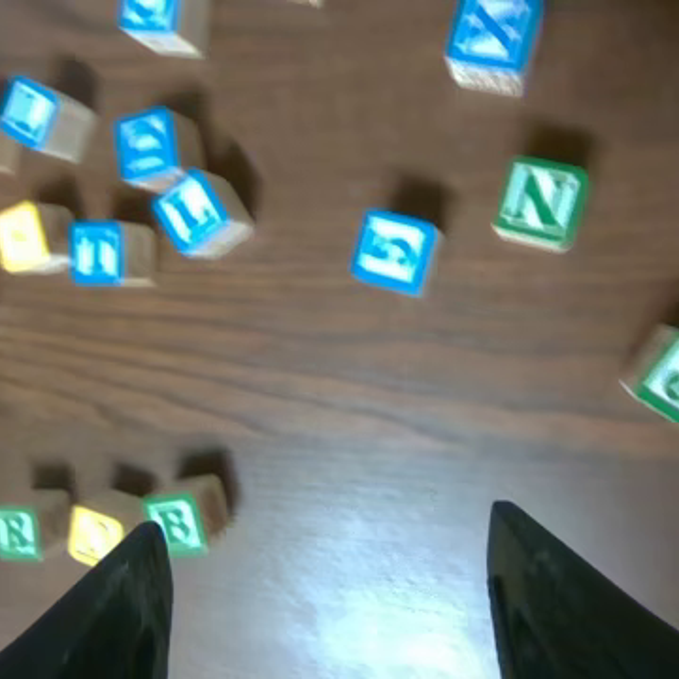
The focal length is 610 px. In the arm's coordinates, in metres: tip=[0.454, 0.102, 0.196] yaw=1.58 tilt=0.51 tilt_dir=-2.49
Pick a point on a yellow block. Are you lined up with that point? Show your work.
Yellow block: pixel (97, 530)
Spot straight below the gripper: (450, 400)
Gap right in the picture ≈ -0.180 m
Gap up in the picture ≈ -0.074 m
Picture right, in the arm's axes = (cos(yaw), sin(yaw)) = (cos(1.58), sin(1.58)) = (-0.009, 1.000)
Picture up, in the arm's axes = (-sin(yaw), cos(yaw)) = (-1.000, -0.009)
Move = gap right × picture right + gap up × picture up = -0.180 × (-0.009, 1.000) + (-0.074) × (-1.000, -0.009) = (0.076, -0.179) m
Target = tip + move = (0.454, 0.102) + (0.076, -0.179) = (0.530, -0.077) m
Length of the move = √(0.076² + (-0.179)²) = 0.194 m
Lined up (within 0.02 m)? 0.194 ≥ 0.02, so no
